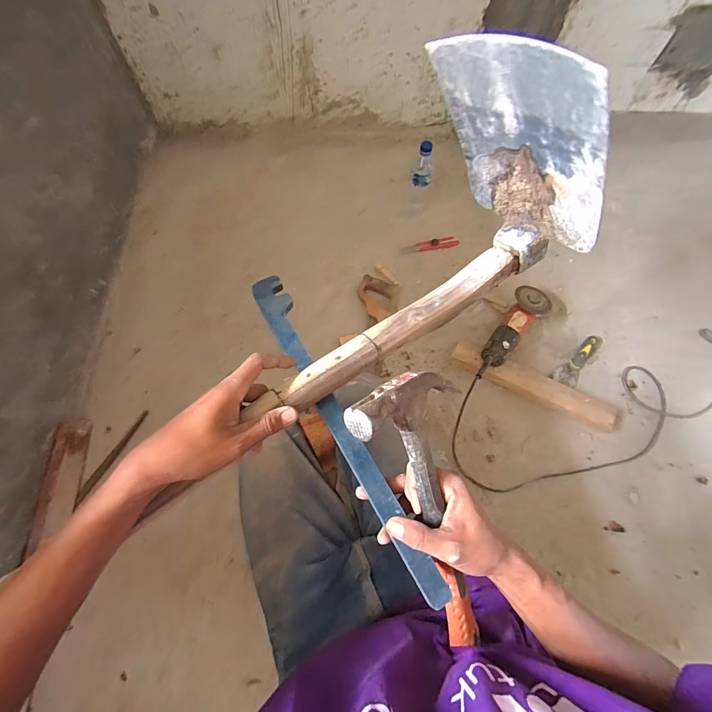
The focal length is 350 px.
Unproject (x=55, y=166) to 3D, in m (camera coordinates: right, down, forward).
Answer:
(-0.661, -0.417, 0.780)

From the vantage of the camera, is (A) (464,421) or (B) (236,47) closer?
(A) (464,421)

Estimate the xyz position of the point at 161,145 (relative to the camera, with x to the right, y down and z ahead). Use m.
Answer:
(-0.628, -0.681, 1.147)

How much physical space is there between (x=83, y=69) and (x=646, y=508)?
1.67m

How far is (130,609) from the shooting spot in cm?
69.8

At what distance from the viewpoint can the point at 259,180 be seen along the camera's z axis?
1.15 meters

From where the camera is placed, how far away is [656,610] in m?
0.73

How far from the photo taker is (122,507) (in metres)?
0.26

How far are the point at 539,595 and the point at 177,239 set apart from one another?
112.1 cm

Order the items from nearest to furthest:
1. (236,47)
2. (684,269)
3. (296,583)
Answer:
(296,583)
(236,47)
(684,269)

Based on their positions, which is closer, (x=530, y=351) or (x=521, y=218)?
(x=521, y=218)

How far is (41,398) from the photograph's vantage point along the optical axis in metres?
0.73

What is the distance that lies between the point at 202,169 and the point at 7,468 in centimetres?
94.5

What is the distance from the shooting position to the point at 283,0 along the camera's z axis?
0.91 m

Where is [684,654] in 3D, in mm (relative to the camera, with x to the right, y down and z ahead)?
(639, 582, 690)

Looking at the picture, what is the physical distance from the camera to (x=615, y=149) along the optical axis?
1139mm

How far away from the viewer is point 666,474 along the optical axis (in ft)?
2.79

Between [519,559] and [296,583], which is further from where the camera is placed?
[296,583]

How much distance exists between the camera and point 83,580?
268mm

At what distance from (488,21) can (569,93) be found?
1.00m

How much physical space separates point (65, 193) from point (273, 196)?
1.755 ft

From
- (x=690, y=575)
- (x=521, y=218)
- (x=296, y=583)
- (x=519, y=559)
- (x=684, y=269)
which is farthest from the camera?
(x=684, y=269)

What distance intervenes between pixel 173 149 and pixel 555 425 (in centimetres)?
139.4
